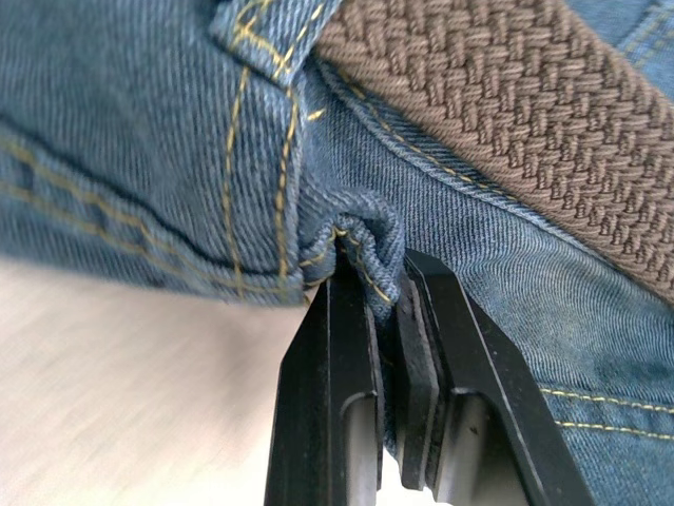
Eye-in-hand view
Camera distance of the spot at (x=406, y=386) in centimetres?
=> approximately 6.0 centimetres
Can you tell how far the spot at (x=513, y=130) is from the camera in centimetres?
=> approximately 9.0 centimetres
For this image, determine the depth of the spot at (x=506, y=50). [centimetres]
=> approximately 7.9 centimetres
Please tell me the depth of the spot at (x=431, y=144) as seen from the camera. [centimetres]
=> approximately 9.4 centimetres
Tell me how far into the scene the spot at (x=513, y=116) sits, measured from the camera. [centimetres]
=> approximately 8.8 centimetres
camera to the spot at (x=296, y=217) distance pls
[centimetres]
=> approximately 6.7 centimetres
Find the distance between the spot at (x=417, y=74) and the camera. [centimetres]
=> approximately 8.1 centimetres
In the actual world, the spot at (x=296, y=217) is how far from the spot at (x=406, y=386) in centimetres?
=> approximately 3.1 centimetres
